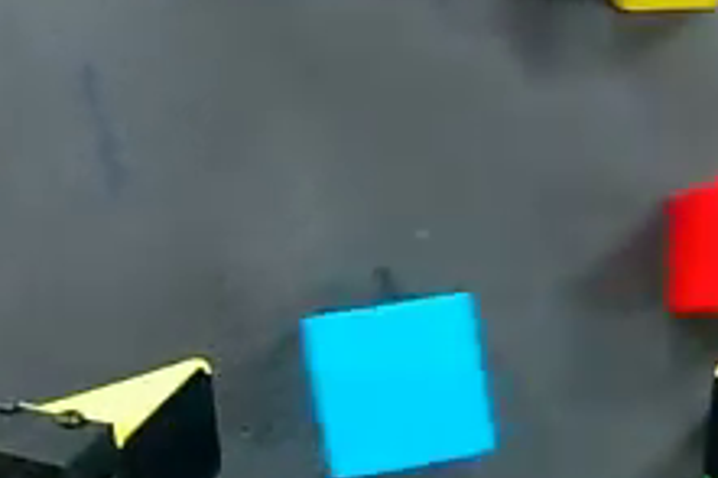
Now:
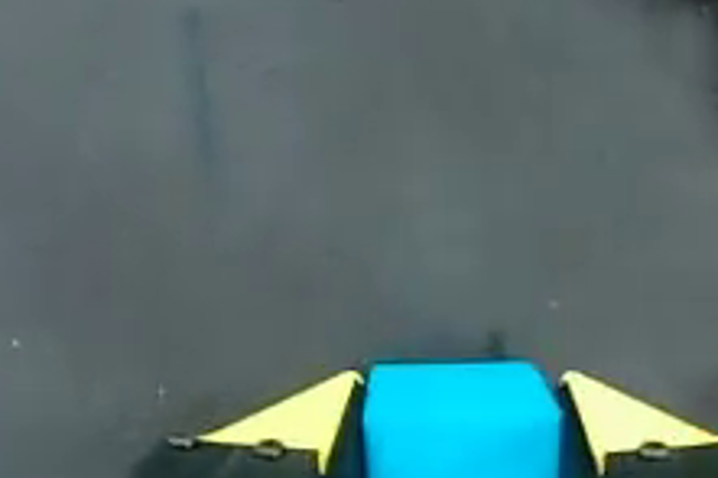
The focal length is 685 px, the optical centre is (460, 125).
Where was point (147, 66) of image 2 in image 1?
[56, 118]
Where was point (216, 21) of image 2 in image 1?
[104, 70]
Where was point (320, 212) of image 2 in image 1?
[214, 201]
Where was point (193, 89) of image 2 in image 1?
[95, 127]
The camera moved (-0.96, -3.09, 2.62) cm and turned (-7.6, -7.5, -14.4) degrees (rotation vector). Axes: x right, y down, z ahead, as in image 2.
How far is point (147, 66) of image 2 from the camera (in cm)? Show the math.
Same point in image 1: (56, 118)
Lens distortion: too large to triangulate
Estimated depth ~ 12.5 cm
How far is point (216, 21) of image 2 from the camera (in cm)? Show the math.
Same point in image 1: (104, 70)
Lens distortion: too large to triangulate
Estimated depth ~ 12.7 cm
